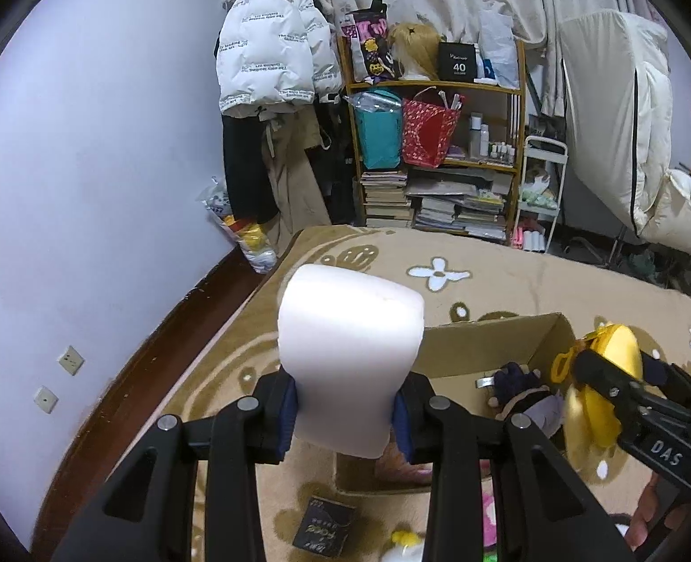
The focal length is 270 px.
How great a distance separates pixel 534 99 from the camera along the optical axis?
2.651ft

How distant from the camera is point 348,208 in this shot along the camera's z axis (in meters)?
1.234

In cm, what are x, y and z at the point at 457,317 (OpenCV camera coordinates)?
(16.6, 5.4, 38.0)

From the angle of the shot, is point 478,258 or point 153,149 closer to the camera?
point 478,258

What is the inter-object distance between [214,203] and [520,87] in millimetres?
1277

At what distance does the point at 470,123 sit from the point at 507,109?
25.9cm

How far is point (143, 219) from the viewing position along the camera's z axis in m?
0.807

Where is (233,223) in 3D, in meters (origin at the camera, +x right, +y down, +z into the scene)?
(-0.466, -0.239, 1.068)

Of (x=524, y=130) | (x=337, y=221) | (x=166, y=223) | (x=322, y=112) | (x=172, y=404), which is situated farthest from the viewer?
(x=337, y=221)

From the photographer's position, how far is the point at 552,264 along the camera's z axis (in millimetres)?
448

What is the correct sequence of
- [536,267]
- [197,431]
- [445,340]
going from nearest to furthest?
[197,431] < [445,340] < [536,267]

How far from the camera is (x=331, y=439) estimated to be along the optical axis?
0.108m

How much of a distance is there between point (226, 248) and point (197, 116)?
2.137 ft

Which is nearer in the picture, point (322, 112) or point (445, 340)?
point (445, 340)

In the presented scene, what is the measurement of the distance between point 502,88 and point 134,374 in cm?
178.8

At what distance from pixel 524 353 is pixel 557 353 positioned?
4.8 cm

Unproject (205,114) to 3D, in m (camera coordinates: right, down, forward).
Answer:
(-0.602, -0.714, 0.909)

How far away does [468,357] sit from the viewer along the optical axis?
0.278 metres

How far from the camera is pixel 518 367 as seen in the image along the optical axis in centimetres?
27.2

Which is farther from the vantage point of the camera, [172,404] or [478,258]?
[478,258]

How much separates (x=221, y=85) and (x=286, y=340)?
0.839m

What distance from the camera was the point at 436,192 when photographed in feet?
3.499

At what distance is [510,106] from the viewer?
855mm
